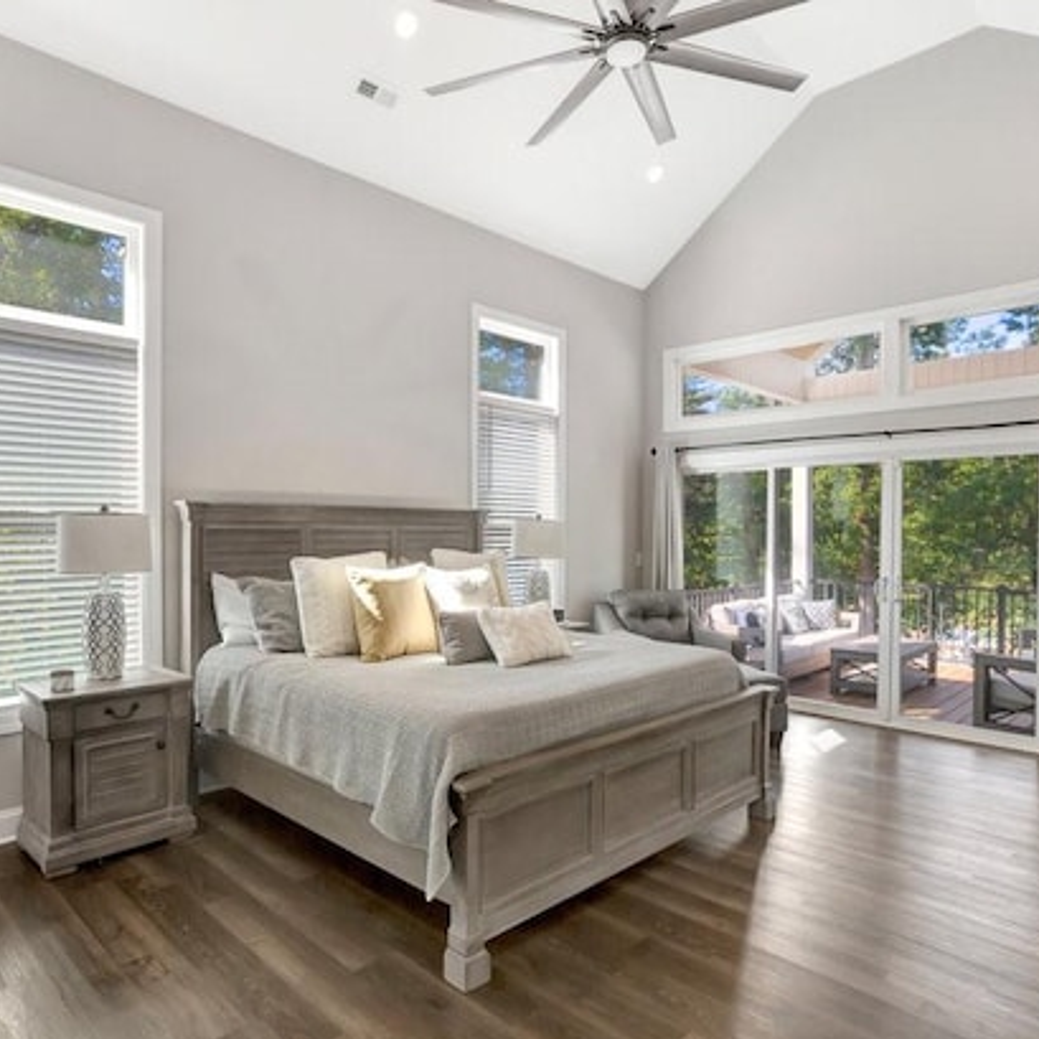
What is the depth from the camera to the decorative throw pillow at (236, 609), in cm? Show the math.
Edge pixels: (224, 574), (239, 645)
Physical size across the line of sight ≈ 37.4 cm
Size in pixels = sqrt((239 - 224)^2 + (645 - 574)^2) = 73 px
Focal length ≈ 750 px
Distance from the camera = focal length * physical size / size in pixels = 750 * 37.4 / 73 = 384.2 cm
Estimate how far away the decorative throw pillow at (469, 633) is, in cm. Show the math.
Edge pixels: (441, 652), (492, 652)
Physical size across the line of sight ≈ 23.4 cm
Size in pixels = 492 - 441 = 51 px
Distance from the camera = focal length * physical size / size in pixels = 750 * 23.4 / 51 = 344.1 cm
